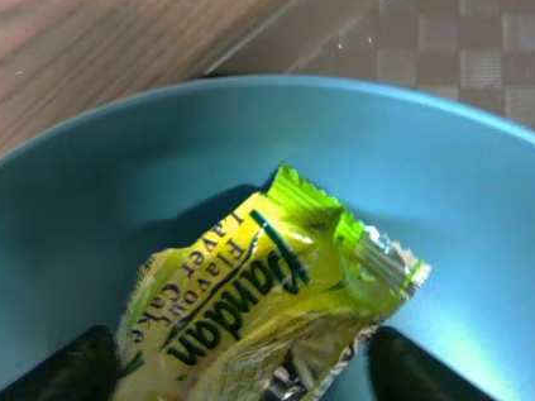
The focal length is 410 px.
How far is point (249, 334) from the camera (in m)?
0.089
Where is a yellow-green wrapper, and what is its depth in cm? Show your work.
Location: (258, 302)
Opposite edges: (162, 252), (319, 395)
Span in pixels = √((319 - 162)² + (395 - 252)²) = 212 px
Real span ≈ 4.6 cm
Distance from the camera = focal length · real span / span in pixels = 410 · 4.6 / 212 = 8.9 cm
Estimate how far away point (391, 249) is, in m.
0.089
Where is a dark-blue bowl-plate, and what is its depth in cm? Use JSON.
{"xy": [8, 272], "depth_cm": 10.4}
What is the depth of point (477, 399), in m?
0.060
